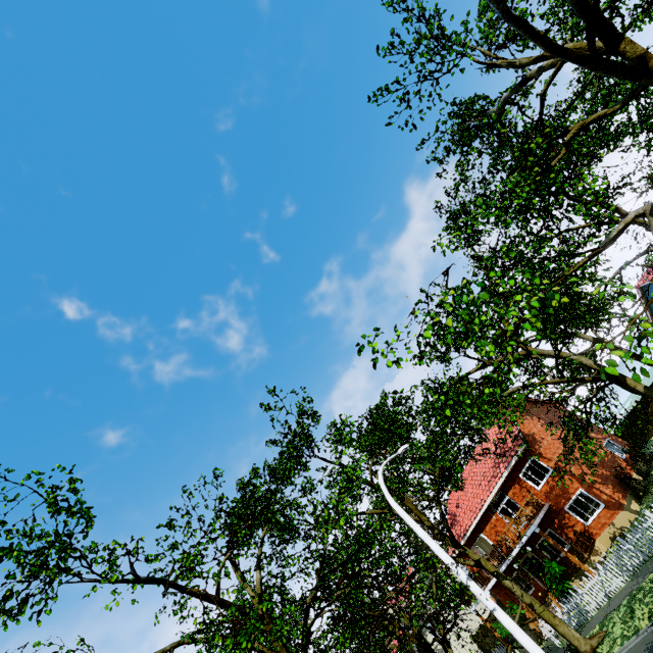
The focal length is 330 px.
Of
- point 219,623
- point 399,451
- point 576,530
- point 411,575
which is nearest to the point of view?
point 219,623

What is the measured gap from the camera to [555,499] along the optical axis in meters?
22.2

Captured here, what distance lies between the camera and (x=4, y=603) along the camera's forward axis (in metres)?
7.62

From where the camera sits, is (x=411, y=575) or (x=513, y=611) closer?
(x=411, y=575)

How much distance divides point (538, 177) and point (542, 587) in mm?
28837

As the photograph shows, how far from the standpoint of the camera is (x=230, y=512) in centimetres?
1420

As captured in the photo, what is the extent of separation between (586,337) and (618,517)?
1169 cm

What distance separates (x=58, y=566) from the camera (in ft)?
27.4

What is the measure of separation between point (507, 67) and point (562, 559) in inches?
1049

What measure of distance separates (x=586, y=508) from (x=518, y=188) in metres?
31.3

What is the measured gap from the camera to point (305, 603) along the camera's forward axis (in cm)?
852

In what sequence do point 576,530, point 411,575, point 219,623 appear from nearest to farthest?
point 219,623
point 411,575
point 576,530

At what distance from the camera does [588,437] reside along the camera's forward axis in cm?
1570

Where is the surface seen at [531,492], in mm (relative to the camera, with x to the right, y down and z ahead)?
(14626, 11854, 23344)

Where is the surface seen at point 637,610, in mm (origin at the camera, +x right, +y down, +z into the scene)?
(12430, 11368, 13062)

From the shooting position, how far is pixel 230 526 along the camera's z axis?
45.9ft

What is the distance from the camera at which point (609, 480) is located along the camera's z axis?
71.5 feet

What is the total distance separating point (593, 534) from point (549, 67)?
85.5ft

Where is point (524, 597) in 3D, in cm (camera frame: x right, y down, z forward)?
(962, 1313, 1583)

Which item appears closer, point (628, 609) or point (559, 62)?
point (559, 62)

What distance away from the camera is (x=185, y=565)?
10094mm

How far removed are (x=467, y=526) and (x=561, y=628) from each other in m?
12.3
